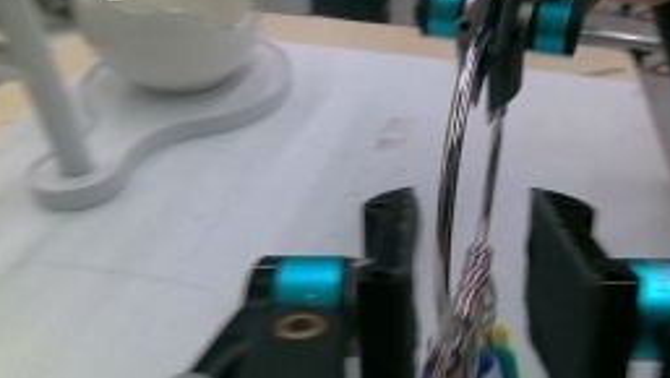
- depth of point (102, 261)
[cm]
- The depth is 34.9 centimeters.
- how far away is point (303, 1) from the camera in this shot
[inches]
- Estimated at 89.8 inches.
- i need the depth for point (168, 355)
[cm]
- The depth is 29.3 centimeters.
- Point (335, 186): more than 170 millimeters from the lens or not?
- Yep.
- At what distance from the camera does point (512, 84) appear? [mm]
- Around 164 millimeters.
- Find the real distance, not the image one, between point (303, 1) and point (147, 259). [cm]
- Just about 208.3 centimeters.
